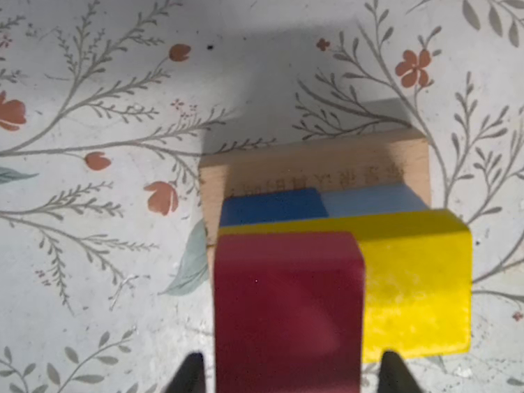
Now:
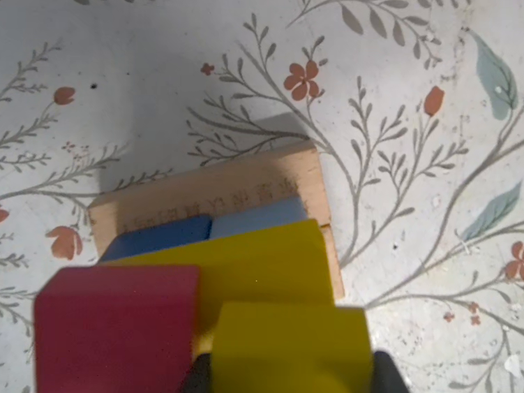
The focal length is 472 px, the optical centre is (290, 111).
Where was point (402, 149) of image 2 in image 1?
[499, 148]
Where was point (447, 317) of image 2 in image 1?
[516, 317]
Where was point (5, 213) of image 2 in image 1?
[107, 161]
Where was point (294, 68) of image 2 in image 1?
[408, 55]
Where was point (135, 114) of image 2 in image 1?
[247, 80]
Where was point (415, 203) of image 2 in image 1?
[503, 203]
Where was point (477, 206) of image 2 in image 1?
out of view
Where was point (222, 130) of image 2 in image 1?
[329, 108]
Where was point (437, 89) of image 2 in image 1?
out of view
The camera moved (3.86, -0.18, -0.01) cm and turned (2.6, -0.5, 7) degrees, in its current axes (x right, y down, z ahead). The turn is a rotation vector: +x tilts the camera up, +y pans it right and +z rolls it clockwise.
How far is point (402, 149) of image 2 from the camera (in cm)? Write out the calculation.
In image 1: (499, 148)
Lens distortion: small
With the camera's turn undone = (499, 148) rotated by (-2.6, 0.5, -7) degrees = (509, 144)
Shift in x = 509 - 402 = 107 px
Pixels from centre = 509 - 290 = 219 px
Depth = (focal length × move right - pixels from centre × move ahead) / shift = (472 × 3.86 - 219 × (-0.01)) / 107 = (1821.92 - (-2.19)) / 107 = 1824.11 / 107 = 17.0 cm
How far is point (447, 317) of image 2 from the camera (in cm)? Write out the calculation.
In image 1: (516, 317)
Lens distortion: small, but non-square pixels can throw off triangulation
Depth ≈ 17.8 cm
